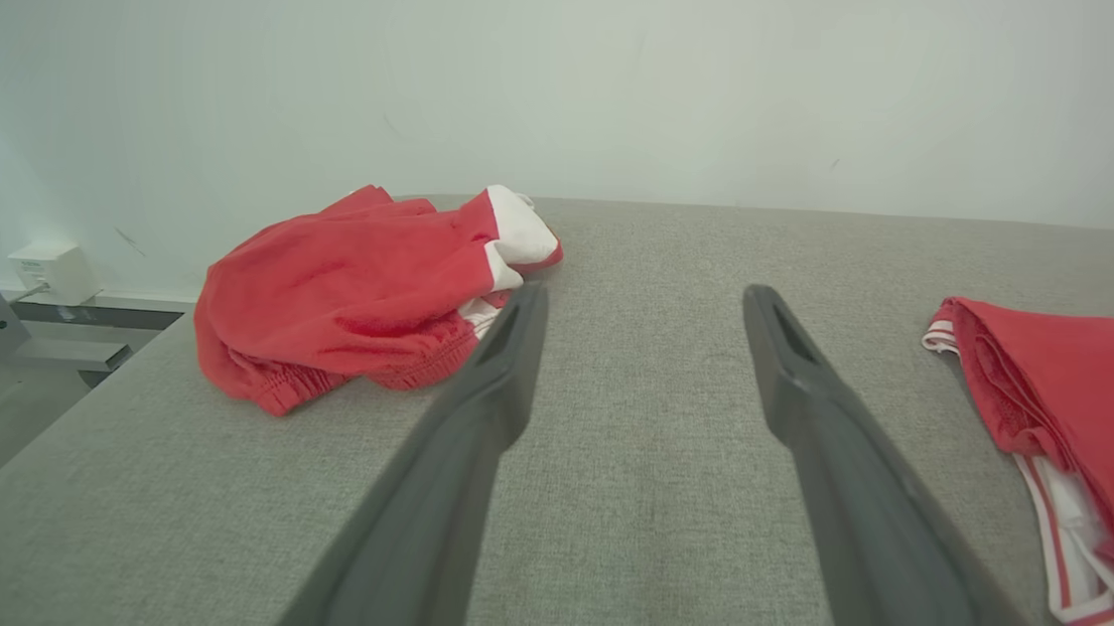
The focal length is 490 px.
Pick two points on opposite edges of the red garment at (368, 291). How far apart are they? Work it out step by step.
Actual size: about 21.9 cm
Edge pixels: (195, 327), (561, 252)
Apparent size = sqrt((561 - 195)^2 + (327 - 252)^2) = 374 px
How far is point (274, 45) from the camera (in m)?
0.59
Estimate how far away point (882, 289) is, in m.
0.34
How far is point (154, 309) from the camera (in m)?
0.77
